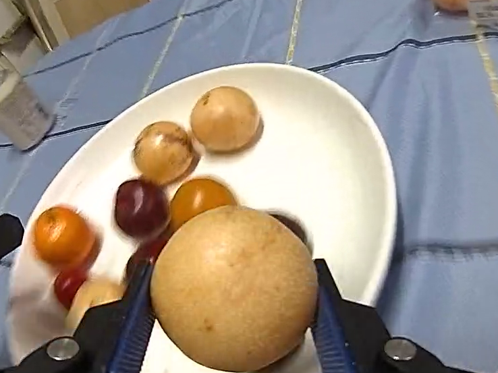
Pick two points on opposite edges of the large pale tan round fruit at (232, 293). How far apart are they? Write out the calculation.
Physical size: about 4.7 cm
Opposite edges: (212, 369), (256, 209)
Size in the image = sqrt((256 - 212)^2 + (369 - 209)^2) = 166 px
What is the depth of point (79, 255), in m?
0.263
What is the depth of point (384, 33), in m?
0.300
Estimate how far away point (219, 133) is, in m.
0.268
